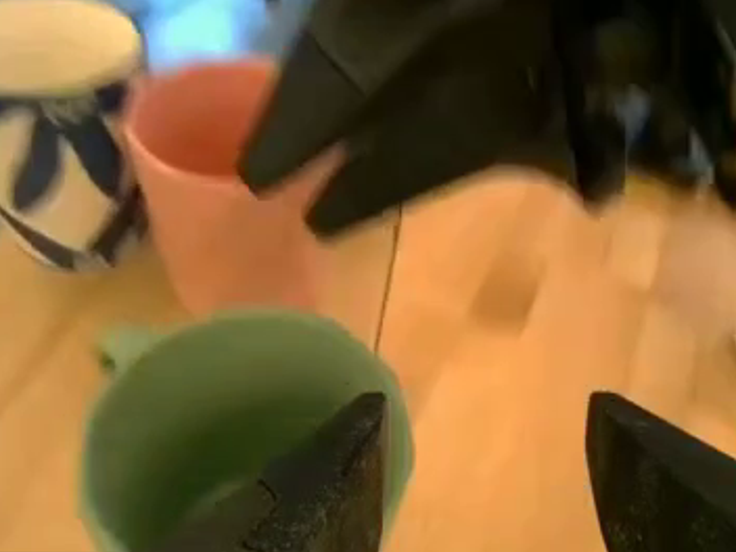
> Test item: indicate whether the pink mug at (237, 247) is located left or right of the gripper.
Left
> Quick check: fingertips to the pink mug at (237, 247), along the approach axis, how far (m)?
0.168 m
